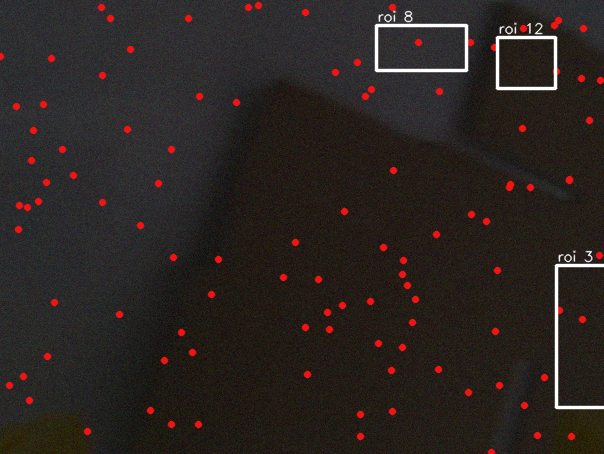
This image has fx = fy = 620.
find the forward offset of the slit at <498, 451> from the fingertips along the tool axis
About 0.069 m.
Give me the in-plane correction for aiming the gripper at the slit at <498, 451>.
0.055 m right / 0.075 m down.
